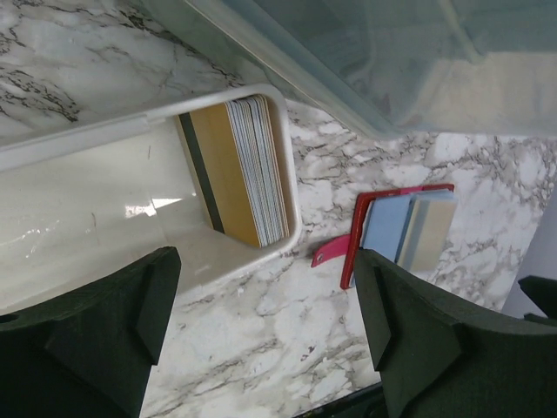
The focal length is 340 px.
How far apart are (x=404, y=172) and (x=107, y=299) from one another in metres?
0.318

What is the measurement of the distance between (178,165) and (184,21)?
8.2 centimetres

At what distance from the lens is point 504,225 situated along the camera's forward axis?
1.777 ft

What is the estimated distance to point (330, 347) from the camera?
38.1 centimetres

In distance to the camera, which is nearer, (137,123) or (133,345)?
(133,345)

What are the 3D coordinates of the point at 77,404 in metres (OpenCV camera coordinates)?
(-0.047, 0.044, 0.077)

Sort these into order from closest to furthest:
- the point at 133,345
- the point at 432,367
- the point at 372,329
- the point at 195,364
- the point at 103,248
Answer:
the point at 432,367 → the point at 133,345 → the point at 372,329 → the point at 103,248 → the point at 195,364

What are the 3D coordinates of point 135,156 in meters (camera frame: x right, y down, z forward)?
(-0.085, -0.033, 0.197)

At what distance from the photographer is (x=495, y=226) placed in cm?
52.4

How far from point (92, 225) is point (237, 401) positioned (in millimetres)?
227

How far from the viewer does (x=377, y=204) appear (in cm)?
32.4

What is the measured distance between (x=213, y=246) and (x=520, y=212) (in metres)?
0.560

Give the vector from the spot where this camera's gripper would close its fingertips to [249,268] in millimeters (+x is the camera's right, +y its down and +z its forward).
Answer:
(-12, 13, 50)

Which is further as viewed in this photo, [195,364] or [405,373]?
[195,364]

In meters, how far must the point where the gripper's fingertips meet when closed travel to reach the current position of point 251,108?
0.073

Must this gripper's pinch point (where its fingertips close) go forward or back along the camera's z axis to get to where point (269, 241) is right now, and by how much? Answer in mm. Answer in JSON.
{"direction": "forward", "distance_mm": 54}

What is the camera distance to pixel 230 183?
19.1 centimetres

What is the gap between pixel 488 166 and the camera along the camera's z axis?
0.446 m

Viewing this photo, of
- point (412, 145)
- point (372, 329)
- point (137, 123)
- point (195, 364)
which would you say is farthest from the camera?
point (412, 145)

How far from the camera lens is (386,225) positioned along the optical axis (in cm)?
34.4

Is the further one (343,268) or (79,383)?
(343,268)

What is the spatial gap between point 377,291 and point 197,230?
0.145 metres

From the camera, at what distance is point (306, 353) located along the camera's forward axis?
1.180 feet

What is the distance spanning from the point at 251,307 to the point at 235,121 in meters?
0.179

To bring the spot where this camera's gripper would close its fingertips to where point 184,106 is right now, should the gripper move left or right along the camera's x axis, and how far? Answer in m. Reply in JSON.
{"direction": "left", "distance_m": 0.038}

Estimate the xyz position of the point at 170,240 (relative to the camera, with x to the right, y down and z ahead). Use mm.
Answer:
(-73, 18, 224)

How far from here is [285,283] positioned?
306mm
